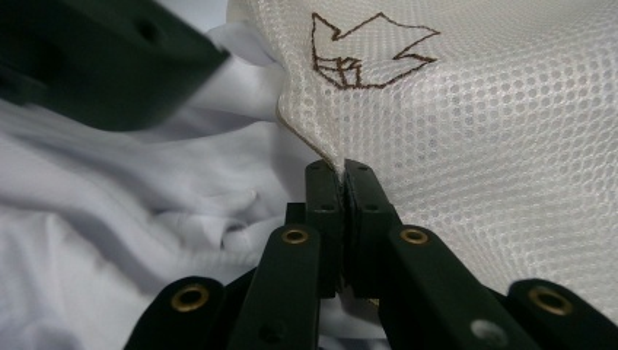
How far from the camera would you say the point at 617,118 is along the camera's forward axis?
0.122 metres

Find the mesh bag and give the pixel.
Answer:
(494,146)

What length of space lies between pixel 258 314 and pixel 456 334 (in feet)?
0.100

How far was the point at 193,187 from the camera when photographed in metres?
0.130

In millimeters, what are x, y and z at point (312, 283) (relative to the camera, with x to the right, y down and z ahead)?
(1, 20, 57)

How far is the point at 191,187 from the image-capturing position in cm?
13.0

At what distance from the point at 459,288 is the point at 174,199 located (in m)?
0.110

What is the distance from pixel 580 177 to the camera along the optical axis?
127mm

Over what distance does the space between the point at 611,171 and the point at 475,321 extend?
0.125m

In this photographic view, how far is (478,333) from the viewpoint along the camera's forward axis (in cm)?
4.6

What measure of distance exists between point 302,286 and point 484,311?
30mm

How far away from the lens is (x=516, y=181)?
0.406 feet

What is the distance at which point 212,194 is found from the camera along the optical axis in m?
0.131

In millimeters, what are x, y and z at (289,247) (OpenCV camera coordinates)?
(-4, 15, 67)

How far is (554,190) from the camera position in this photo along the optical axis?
127 mm
